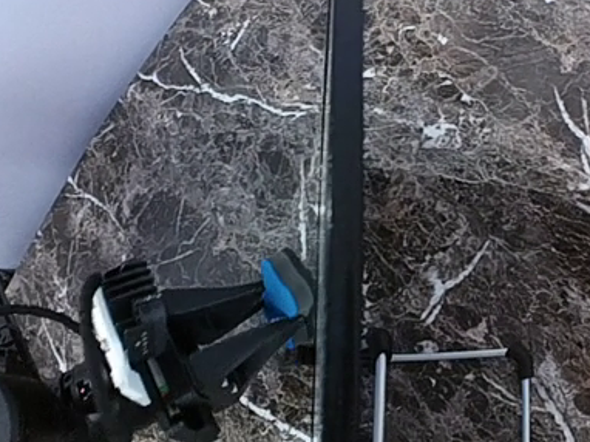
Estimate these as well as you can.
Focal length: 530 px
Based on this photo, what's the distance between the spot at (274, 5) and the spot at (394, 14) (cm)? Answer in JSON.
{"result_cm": 15}
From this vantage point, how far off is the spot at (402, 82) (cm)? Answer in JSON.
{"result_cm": 42}
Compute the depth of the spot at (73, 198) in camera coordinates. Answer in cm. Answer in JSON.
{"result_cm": 62}
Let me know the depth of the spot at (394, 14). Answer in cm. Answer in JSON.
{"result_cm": 44}
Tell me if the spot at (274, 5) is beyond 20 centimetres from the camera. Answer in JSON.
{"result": true}
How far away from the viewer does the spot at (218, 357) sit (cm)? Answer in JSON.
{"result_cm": 29}
